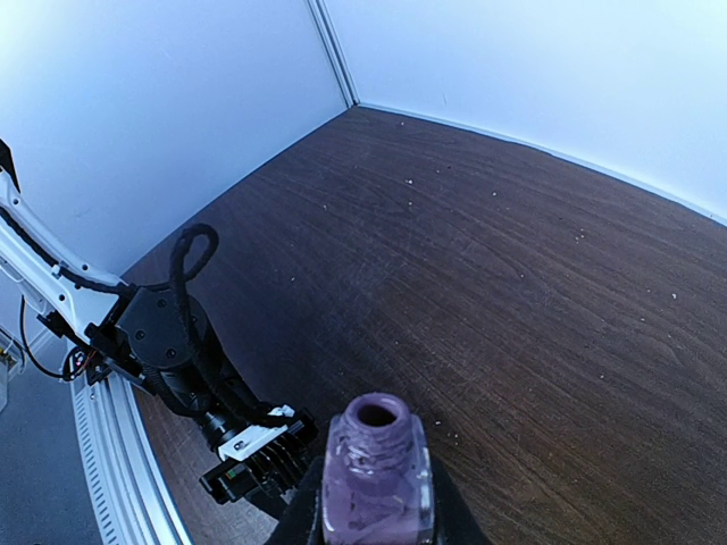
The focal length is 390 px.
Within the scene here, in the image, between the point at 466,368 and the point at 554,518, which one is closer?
the point at 554,518

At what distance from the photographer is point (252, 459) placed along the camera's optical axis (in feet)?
0.622

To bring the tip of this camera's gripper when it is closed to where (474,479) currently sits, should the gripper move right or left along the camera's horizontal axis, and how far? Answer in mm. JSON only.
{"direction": "right", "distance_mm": 88}

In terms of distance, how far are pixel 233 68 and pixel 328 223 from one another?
44.9 cm

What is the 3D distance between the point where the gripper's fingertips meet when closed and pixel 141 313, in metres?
0.206

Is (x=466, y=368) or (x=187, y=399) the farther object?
(x=466, y=368)

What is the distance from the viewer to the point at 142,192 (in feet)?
2.329

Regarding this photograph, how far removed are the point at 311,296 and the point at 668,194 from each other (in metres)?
0.522

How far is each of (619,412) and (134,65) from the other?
0.912m

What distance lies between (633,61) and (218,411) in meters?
0.596

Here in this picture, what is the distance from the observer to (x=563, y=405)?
0.304 m

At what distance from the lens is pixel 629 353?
31.0 centimetres

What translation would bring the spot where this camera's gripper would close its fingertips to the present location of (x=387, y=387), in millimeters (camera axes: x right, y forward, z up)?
(17, 281, -63)

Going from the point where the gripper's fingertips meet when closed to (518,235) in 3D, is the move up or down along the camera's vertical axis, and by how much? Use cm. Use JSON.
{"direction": "up", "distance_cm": 9.8}

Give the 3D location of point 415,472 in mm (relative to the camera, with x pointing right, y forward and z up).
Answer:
(10, 73, -42)

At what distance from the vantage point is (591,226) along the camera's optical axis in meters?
0.430

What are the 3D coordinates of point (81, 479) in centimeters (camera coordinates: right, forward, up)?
(-39.8, 37.4, -29.0)

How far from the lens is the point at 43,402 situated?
1.639ft

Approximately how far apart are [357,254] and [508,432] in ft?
0.986

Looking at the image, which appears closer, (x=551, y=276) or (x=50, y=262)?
(x=50, y=262)

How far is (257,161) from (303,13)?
374 millimetres

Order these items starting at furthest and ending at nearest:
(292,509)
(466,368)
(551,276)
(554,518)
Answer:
(551,276), (466,368), (554,518), (292,509)

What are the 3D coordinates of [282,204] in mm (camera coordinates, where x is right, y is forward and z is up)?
(-152, 660, 114)

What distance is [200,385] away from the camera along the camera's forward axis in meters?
0.243

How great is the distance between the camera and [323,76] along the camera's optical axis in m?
0.859

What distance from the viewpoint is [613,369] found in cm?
30.7

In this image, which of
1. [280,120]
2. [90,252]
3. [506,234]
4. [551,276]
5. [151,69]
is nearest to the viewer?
[551,276]
